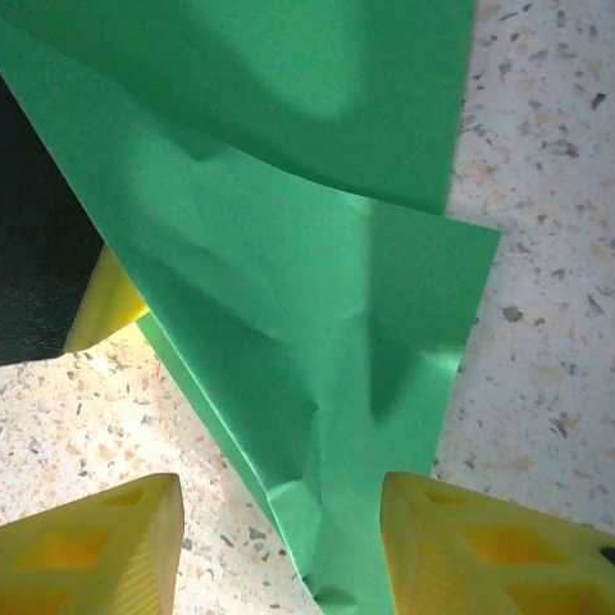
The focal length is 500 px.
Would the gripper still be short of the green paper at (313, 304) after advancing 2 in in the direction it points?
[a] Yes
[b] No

b

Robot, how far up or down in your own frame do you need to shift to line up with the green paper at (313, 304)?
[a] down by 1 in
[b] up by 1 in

b

